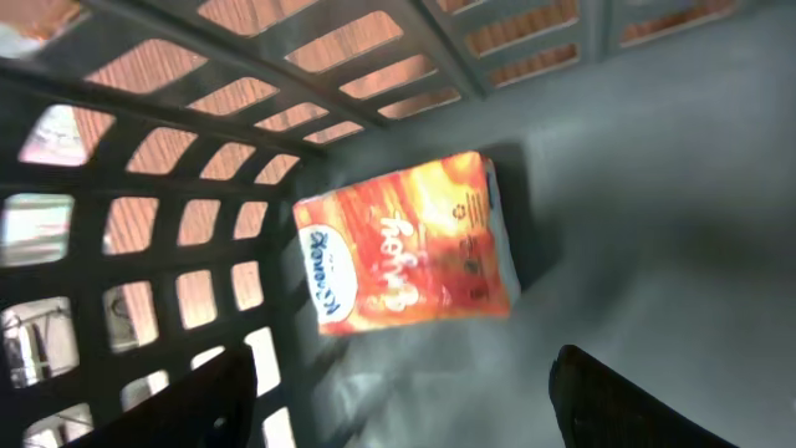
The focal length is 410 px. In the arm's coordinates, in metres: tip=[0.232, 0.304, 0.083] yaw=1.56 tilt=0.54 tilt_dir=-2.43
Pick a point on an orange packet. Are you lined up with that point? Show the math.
Orange packet: at (408, 243)
Going straight down, the gripper lands at: (440, 324)
Error right in the picture ~ -0.010 m
Error up in the picture ~ 0.026 m
Picture right, in the arm's axes = (cos(yaw), sin(yaw)) = (cos(1.56), sin(1.56)) = (0.011, 1.000)
Picture up, in the arm's axes = (-sin(yaw), cos(yaw)) = (-1.000, 0.011)
Move = error right * picture right + error up * picture up = -0.010 * (0.011, 1.000) + 0.026 * (-1.000, 0.011) = (-0.026, -0.010) m
New position = tip + move = (0.232, 0.304) + (-0.026, -0.010) = (0.206, 0.294) m
Length of the move = sqrt((-0.026)**2 + (-0.010)**2) = 0.028 m
Lined up (within 0.02 m)? 0.028 >= 0.02, so no
